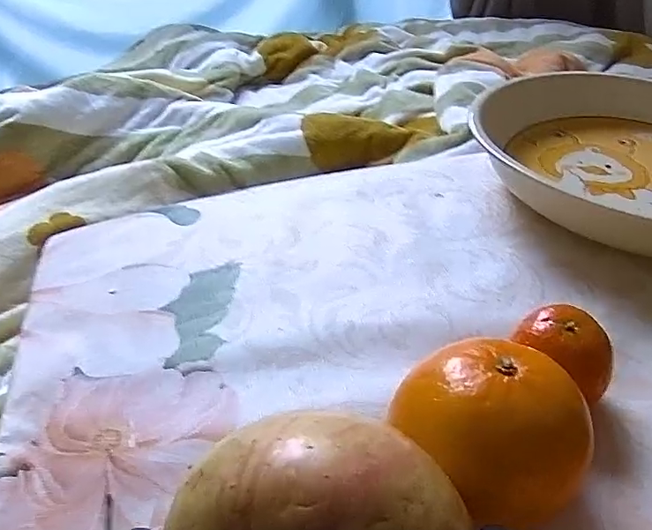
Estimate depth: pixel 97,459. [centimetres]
Looks like 21.0cm.

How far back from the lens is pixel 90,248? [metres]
I'd say 0.327m.

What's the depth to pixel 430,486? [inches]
Approximately 4.7in.

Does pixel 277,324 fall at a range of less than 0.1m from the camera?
No

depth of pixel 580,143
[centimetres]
About 36.7cm.

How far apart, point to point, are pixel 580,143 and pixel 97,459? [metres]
That's roughly 0.311m.

